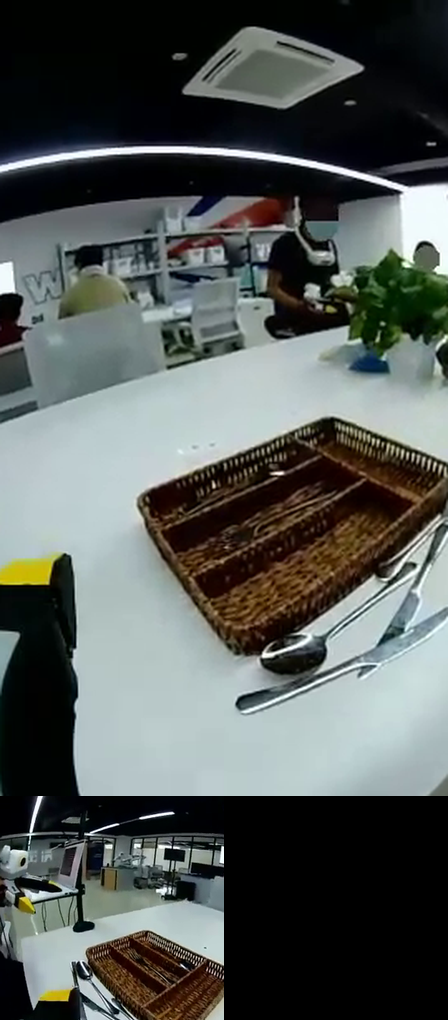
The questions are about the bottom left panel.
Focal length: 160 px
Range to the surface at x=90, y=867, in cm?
639.0 centimeters.
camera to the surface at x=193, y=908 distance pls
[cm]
100.8 centimeters.
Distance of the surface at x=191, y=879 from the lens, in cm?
429.8 centimeters.
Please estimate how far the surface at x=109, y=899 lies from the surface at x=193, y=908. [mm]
3583 millimeters.
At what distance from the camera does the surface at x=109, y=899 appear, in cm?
452.8 centimeters.
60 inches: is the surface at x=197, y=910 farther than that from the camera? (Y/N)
N.
